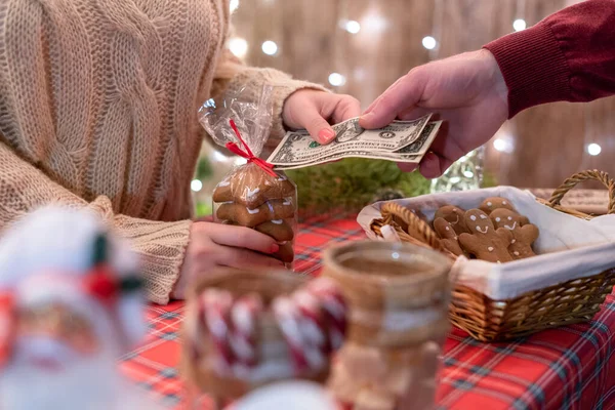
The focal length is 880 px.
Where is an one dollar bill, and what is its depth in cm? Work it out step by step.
Pixel: (396, 156)
Edges: (275, 168), (433, 141)
Size in pixels = √((433 − 275)² + (168 − 141)²) = 160 px
True size ≈ 14.5 cm
Distance from the camera = focal length × true size ÷ size in pixels = 880 × 14.5 ÷ 160 = 79.8 cm
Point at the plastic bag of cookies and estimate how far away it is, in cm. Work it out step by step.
Pixel: (254, 176)
Edges: (228, 96), (287, 267)
Size in pixels = √((287 − 228)² + (267 − 96)²) = 181 px
True size ≈ 16.9 cm
Distance from the camera = focal length × true size ÷ size in pixels = 880 × 16.9 ÷ 181 = 82.2 cm
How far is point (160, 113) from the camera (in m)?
0.930
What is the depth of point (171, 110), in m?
0.945
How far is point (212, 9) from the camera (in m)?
0.942
